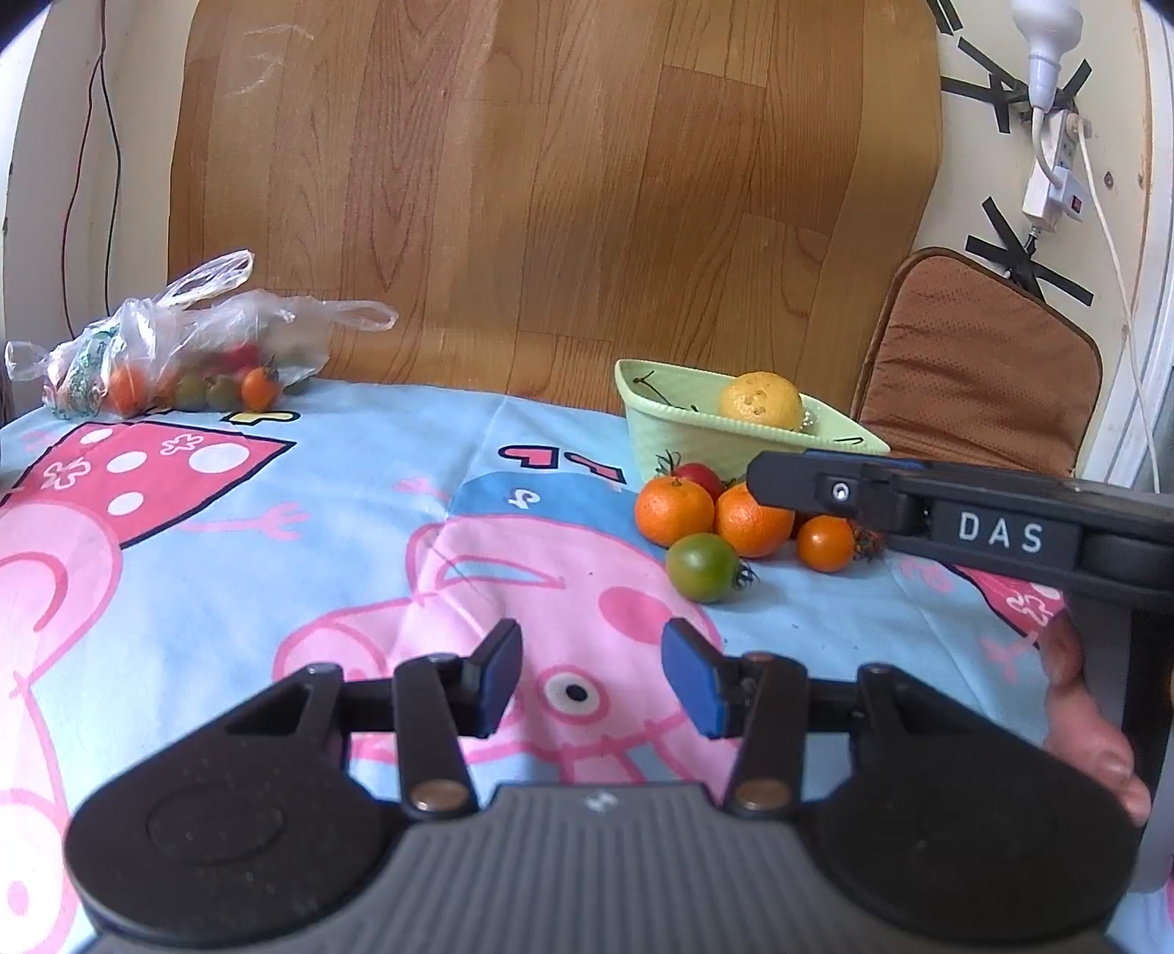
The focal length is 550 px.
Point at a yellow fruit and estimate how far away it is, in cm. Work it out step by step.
Pixel: (768, 398)
Endpoints: (723, 390), (802, 405)
Size in the image = sqrt((802 - 723)**2 + (405 - 390)**2) = 80 px
True size ~ 6.1 cm
Distance = focal length * true size / size in the image = 550 * 6.1 / 80 = 41.9 cm
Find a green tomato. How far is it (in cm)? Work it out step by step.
Pixel: (703, 564)
Endpoints: (684, 538), (723, 597)
Size in the image = sqrt((723 - 684)**2 + (597 - 538)**2) = 71 px
True size ~ 2.9 cm
Distance = focal length * true size / size in the image = 550 * 2.9 / 71 = 22.5 cm
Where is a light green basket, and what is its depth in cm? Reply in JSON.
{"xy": [662, 428], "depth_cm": 29.4}
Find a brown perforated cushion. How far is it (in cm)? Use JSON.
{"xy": [976, 372], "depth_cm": 46.0}
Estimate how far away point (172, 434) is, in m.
0.278
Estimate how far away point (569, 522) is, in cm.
26.9
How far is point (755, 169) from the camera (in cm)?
38.4
